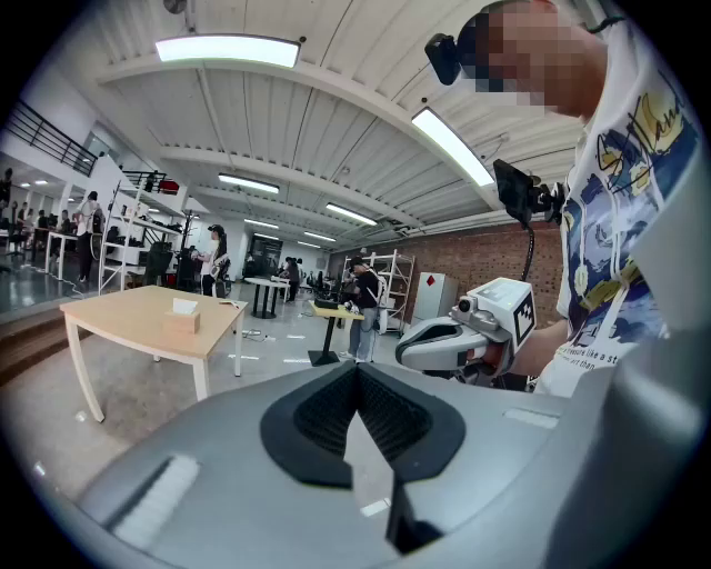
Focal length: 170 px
Comparing the spot at pixel (319, 300) and the spot at pixel (348, 195), the more distant object is the spot at pixel (348, 195).
As the crow flies, the spot at pixel (262, 241) to the spot at pixel (267, 330) is 4.3 m.
The distance between the lens and the spot at pixel (421, 180) is 2.3 m.
The spot at pixel (417, 311) sits 3.0 m from the camera.
The distance from the spot at pixel (421, 180) to the spot at pixel (319, 300) is 2.4 m.
Judging by eye, the spot at pixel (267, 330) is 2.7 m from the camera.
Looking at the spot at pixel (262, 241) and the spot at pixel (456, 257), what sits nearer the lens is the spot at pixel (456, 257).
